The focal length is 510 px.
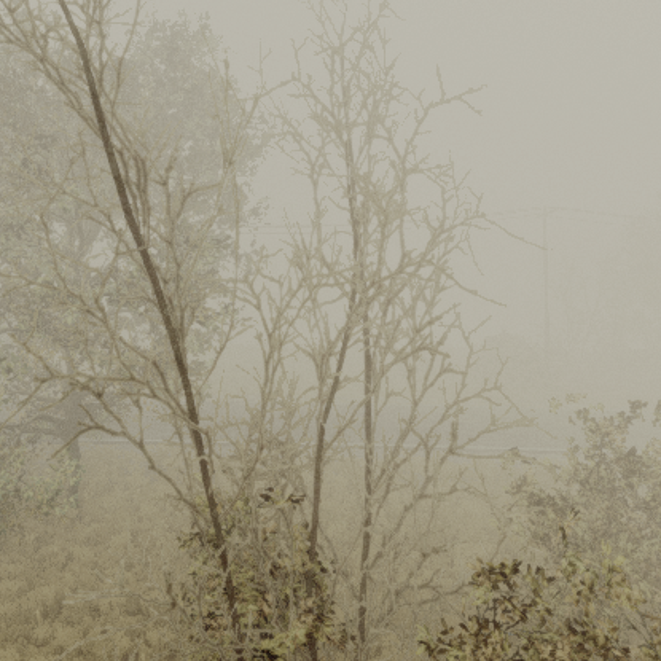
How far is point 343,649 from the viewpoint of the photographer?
6.73 metres

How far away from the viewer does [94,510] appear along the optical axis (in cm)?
1461

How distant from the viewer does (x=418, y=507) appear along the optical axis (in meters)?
16.9

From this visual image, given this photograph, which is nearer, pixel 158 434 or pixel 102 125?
pixel 102 125

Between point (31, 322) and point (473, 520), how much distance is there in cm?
1266

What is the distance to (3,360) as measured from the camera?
10287 mm

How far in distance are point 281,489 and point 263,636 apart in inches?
73.6

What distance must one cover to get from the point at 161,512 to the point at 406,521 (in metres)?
7.04

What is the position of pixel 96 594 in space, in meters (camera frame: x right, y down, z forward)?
(-1.93, 2.12, 4.17)

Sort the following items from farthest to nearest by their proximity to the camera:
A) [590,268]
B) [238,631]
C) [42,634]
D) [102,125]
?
[590,268]
[42,634]
[238,631]
[102,125]

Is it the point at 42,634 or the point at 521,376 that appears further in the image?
the point at 521,376

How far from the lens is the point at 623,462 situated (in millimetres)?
11111

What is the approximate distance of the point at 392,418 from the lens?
26.2 meters

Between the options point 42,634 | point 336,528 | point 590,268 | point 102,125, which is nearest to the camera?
point 102,125

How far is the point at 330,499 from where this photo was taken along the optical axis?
55.4 ft

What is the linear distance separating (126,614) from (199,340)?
6.39m

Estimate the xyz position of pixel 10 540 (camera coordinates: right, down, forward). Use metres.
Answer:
(-8.38, 5.42, 12.93)

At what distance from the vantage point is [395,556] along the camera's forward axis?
23.4 feet

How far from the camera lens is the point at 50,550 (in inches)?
493

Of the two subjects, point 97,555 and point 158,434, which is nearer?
point 97,555

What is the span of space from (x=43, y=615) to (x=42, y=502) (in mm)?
2227
